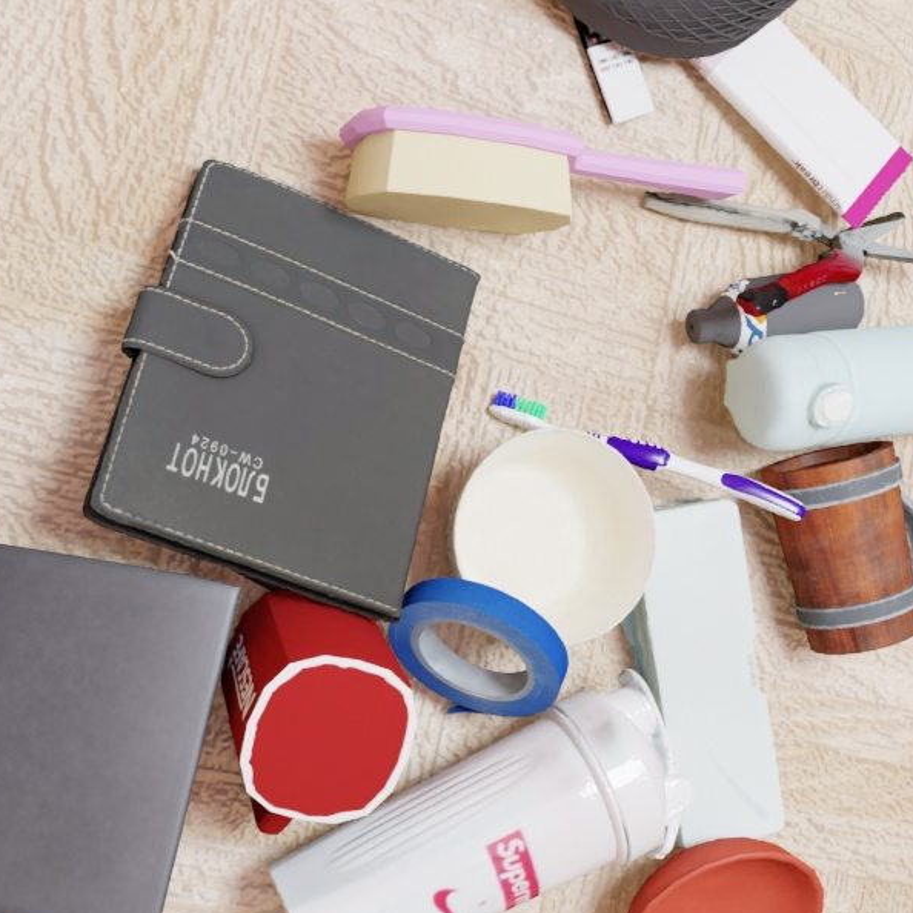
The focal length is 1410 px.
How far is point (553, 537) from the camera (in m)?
0.738
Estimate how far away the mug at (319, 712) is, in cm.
69.7
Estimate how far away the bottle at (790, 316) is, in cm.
83.4
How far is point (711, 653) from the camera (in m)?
0.779
